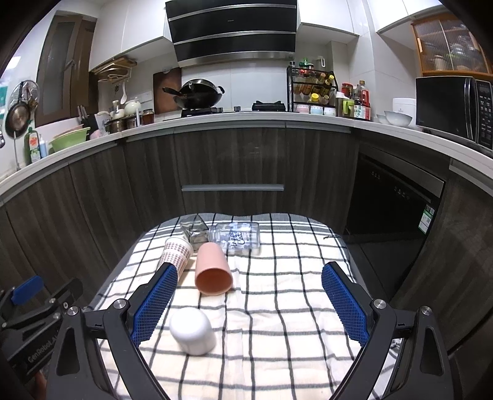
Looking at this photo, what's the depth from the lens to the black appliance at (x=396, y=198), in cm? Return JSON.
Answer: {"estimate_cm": 55.4}
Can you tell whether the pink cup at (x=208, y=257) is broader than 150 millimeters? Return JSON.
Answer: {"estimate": false}
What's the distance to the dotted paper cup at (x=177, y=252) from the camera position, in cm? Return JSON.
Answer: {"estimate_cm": 38.1}
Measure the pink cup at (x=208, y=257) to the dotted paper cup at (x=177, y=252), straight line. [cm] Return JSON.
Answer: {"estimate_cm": 7.8}
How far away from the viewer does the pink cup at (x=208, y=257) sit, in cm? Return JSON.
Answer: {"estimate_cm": 35.7}
